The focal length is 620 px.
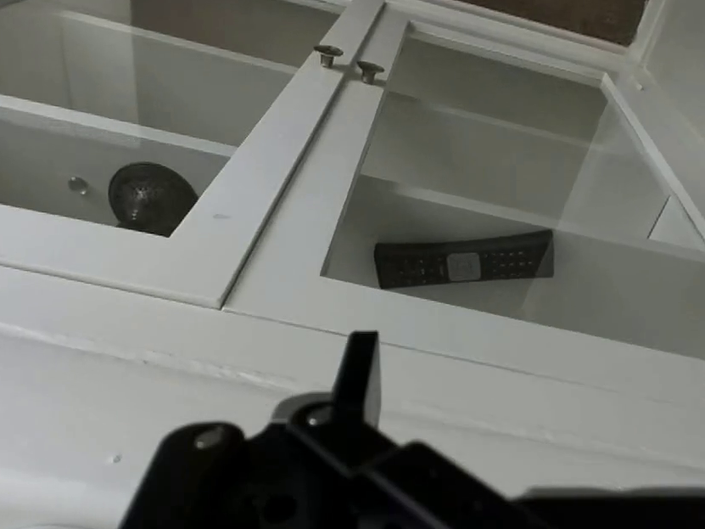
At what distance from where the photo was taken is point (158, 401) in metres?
0.300

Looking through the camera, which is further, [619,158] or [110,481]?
[619,158]

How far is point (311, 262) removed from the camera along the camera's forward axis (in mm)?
398

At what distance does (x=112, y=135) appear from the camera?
51.4cm

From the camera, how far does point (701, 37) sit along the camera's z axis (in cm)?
83.9

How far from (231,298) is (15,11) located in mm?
529

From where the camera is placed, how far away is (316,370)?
12.69 inches

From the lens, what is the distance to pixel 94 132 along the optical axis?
1.688ft

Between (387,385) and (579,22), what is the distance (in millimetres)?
990

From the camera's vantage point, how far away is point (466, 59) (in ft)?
3.172

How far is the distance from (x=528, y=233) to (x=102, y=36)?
515 millimetres

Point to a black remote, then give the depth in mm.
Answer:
[465,261], 562 mm

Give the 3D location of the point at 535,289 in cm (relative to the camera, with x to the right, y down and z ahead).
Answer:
(17.2, 2.3, 56.7)

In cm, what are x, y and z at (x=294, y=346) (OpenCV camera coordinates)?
(-3.0, 4.3, 33.4)

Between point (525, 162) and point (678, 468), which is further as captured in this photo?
point (525, 162)

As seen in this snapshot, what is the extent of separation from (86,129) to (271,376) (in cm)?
30.3

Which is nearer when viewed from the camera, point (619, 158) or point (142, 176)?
point (142, 176)

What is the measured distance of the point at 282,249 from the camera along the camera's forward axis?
0.407m
